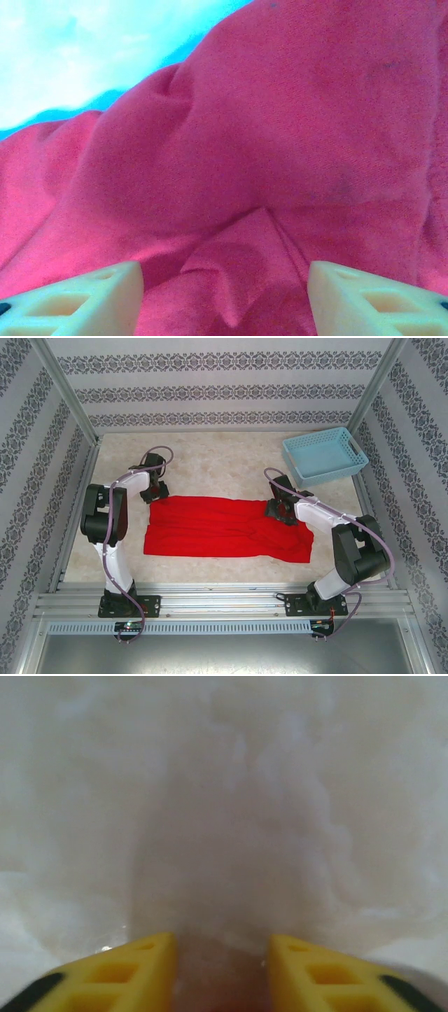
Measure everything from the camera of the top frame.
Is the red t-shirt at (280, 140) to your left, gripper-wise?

No.

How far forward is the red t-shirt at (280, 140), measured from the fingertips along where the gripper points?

2.8 cm.

